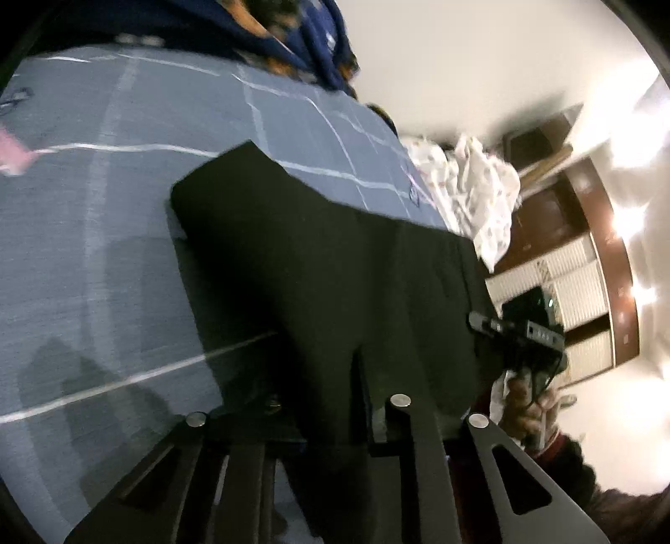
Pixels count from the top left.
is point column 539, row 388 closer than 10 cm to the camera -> no
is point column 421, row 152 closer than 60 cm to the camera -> no
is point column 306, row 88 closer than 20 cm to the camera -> no
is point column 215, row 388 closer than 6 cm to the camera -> no
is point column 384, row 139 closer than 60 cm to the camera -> yes
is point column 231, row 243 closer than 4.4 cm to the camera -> no
